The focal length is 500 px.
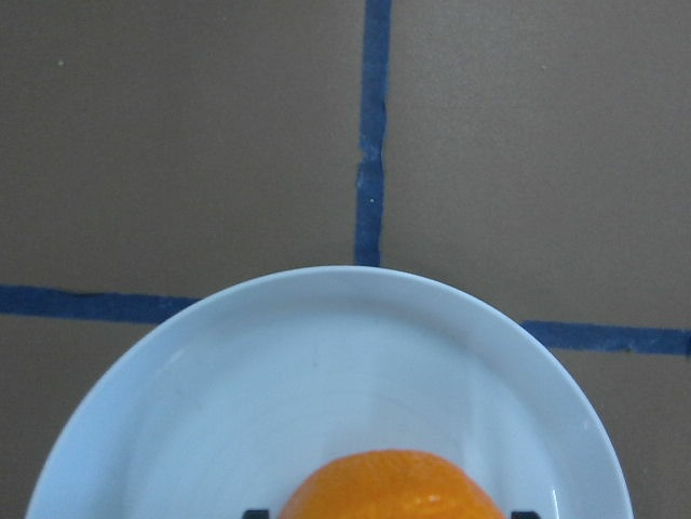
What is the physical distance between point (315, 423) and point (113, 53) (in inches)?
5.73

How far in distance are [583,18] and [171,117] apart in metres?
0.160

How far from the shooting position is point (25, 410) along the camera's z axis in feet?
0.533

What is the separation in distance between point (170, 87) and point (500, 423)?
0.532 feet

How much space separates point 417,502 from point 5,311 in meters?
0.143

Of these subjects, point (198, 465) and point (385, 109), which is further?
point (385, 109)

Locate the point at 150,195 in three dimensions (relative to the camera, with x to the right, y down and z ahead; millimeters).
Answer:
(-68, -22, 172)

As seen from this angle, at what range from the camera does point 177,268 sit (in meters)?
0.171

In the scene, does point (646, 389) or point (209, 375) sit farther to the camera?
point (646, 389)

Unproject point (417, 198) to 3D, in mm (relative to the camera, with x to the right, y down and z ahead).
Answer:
(25, -21, 180)

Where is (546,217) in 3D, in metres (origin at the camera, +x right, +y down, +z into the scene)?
(0.074, -0.015, 0.184)

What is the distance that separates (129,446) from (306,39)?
0.492ft

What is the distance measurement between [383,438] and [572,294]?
8.6 cm

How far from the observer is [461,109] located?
0.185 meters

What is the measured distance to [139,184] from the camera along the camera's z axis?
0.565ft

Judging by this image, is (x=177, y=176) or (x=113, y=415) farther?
(x=177, y=176)

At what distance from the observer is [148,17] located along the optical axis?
6.98 inches

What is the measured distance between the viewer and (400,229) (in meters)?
0.178

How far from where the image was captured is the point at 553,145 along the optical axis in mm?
187

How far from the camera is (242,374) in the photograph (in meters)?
0.163

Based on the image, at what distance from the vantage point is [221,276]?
6.77 inches
